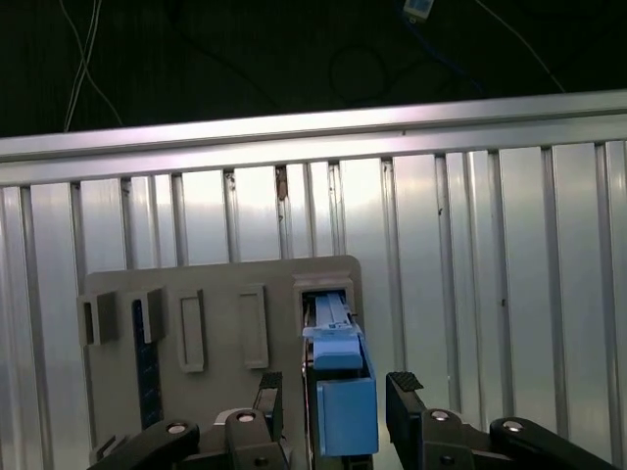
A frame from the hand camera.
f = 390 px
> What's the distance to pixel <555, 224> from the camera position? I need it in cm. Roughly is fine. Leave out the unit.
29
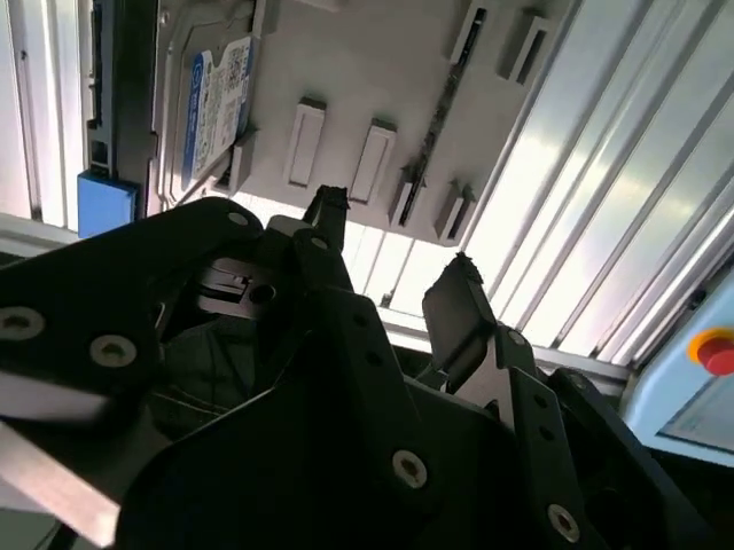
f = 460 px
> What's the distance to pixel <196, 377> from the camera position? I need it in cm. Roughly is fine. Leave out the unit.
145
